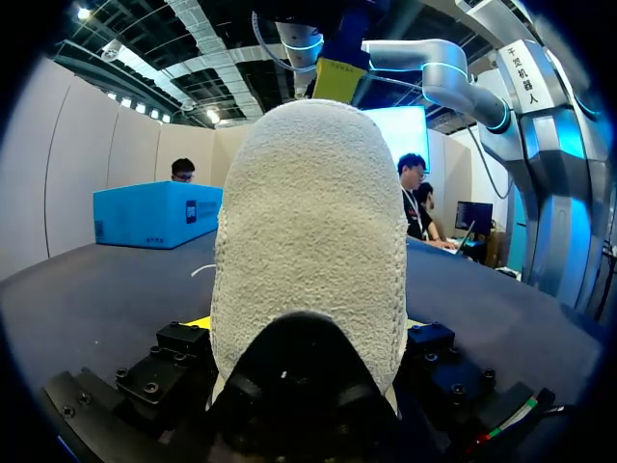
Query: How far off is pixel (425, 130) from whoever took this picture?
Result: 55.7 inches
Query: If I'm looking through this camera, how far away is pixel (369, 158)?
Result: 2.7 inches
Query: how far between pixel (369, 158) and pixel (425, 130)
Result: 76.0 inches
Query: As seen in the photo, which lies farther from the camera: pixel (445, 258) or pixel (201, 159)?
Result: Pixel (201, 159)
